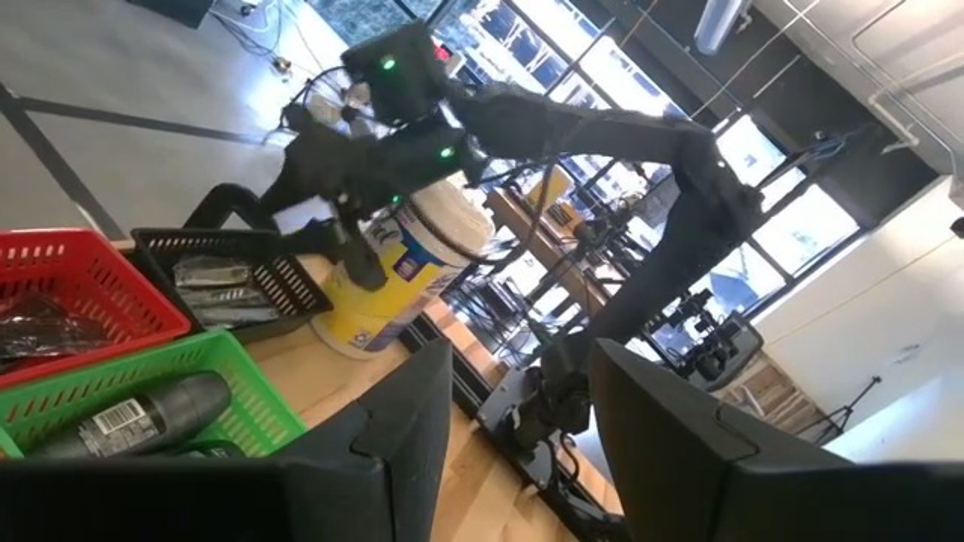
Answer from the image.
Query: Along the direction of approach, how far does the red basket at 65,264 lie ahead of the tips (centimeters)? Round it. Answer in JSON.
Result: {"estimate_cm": 22}
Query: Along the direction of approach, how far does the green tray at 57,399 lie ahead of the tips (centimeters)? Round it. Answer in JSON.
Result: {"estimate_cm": 13}
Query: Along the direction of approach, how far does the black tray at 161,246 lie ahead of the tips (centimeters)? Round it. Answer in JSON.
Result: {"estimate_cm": 29}
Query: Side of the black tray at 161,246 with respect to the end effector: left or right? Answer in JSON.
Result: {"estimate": "left"}
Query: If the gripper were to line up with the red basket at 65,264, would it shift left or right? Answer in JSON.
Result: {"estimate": "left"}
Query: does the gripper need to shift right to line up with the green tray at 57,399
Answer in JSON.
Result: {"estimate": false}
